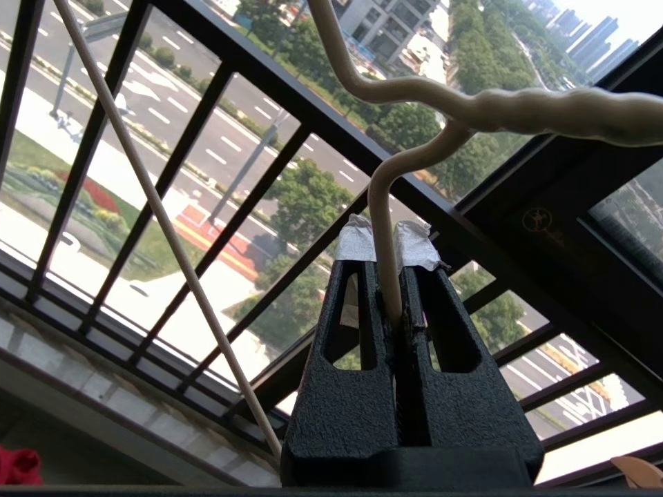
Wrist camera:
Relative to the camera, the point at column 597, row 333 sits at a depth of 0.593 metres.
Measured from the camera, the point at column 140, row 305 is 0.795 metres away.
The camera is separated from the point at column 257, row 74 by 0.492 metres.
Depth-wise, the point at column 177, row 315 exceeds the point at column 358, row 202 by 0.202 metres.
